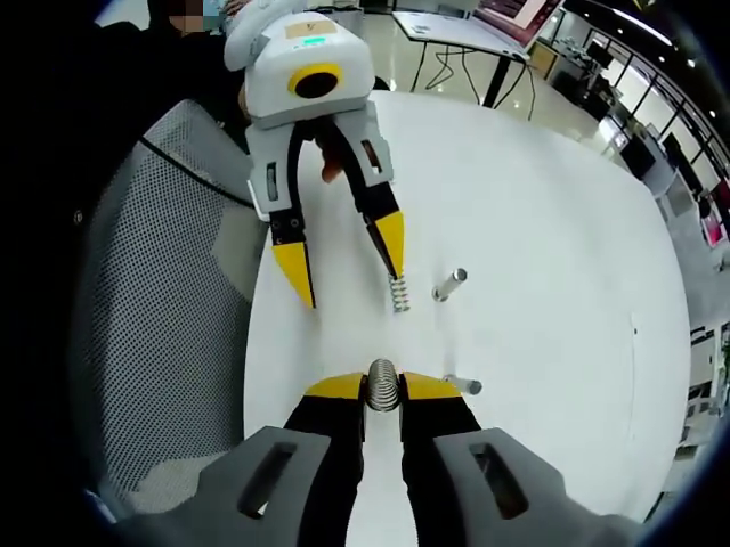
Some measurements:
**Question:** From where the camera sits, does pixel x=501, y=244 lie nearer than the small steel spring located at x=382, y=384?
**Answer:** No.

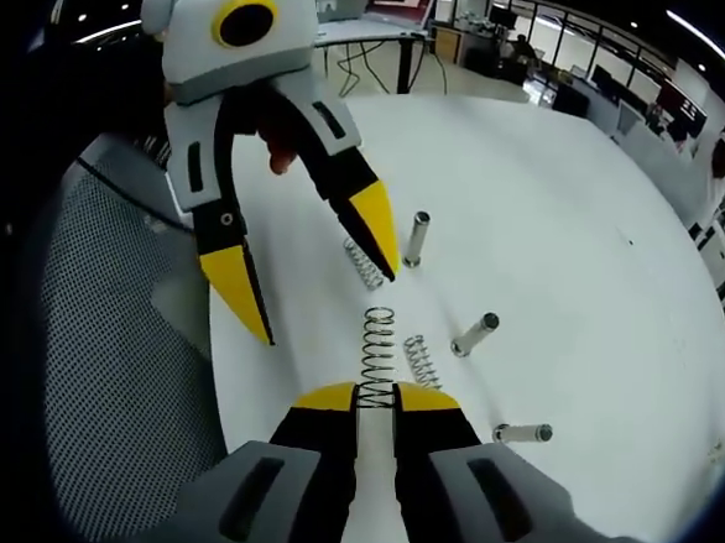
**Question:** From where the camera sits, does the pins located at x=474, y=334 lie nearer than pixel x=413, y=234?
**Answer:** Yes.

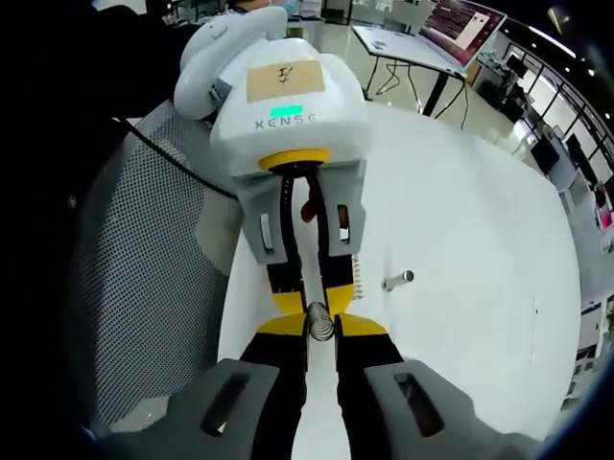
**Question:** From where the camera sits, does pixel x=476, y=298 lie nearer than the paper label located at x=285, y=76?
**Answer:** No.

